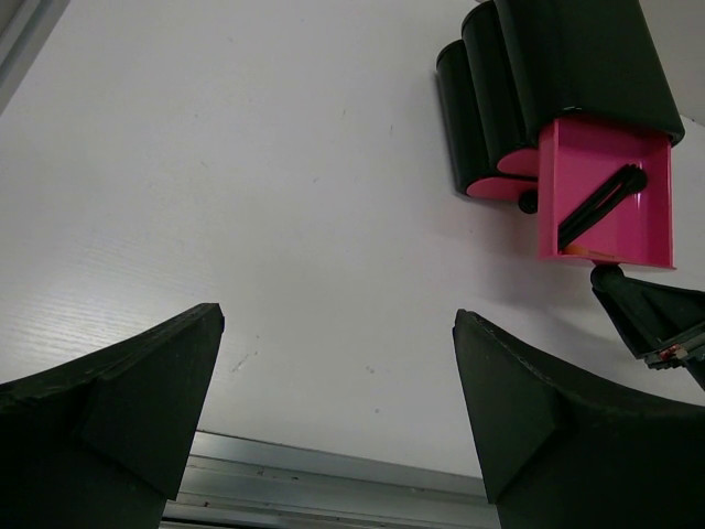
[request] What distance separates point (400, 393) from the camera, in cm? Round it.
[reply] 44 centimeters
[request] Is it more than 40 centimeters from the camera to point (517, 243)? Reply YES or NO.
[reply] YES
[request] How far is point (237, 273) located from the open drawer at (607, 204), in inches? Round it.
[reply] 15 inches
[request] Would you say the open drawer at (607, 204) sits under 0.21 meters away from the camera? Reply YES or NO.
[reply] NO
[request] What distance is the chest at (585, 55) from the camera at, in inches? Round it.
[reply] 17 inches
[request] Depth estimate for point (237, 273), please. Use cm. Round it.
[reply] 42 centimeters
